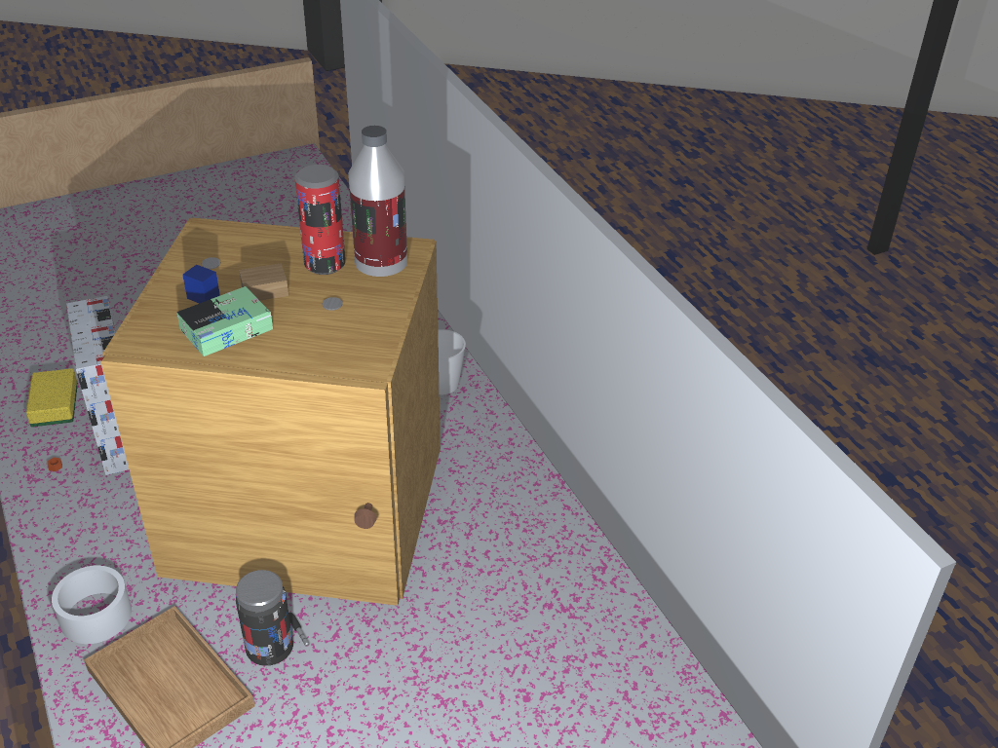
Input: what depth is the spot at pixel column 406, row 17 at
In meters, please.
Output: It's 4.34 m away.
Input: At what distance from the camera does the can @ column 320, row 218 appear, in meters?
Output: 1.40 m from the camera.
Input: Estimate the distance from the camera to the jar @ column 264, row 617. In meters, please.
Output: I'd say 1.39 m.
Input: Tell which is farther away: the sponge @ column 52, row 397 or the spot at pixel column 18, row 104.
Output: The spot at pixel column 18, row 104, I'd say.
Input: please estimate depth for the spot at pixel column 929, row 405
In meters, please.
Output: Somewhere near 2.93 m.
